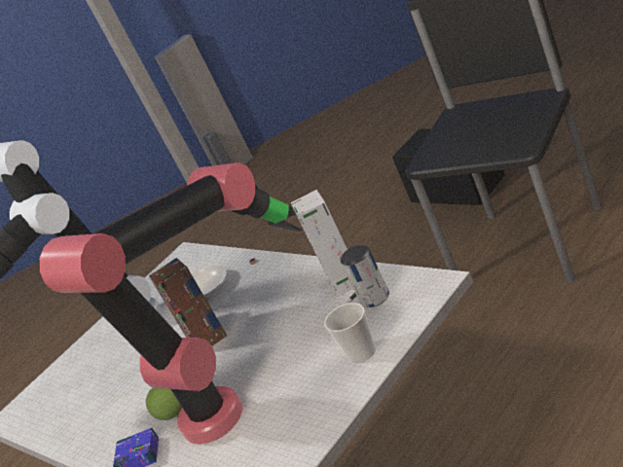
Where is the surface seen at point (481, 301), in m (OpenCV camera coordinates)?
(0.540, 0.215, 2.974)

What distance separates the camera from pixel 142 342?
5.566 feet

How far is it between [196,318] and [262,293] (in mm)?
203

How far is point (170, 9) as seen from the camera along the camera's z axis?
14.540ft

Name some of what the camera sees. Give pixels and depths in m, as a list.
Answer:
- box (187,302): 2.032 m

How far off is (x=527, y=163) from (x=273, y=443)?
4.256 feet

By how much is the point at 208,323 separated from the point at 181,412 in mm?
258

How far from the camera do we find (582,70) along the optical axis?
13.176 ft

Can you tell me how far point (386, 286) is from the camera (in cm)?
197.5

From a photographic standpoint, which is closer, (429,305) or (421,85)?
(429,305)

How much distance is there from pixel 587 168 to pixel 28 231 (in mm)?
1864

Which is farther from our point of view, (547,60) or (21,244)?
(547,60)

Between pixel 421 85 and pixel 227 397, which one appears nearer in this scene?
pixel 227 397

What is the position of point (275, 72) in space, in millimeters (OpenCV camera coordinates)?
(-178, -809, 4696)

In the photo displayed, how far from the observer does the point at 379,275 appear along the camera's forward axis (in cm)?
194.1

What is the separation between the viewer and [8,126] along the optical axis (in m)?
4.425

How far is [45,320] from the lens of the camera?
162.66 inches

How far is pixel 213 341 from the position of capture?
6.854ft
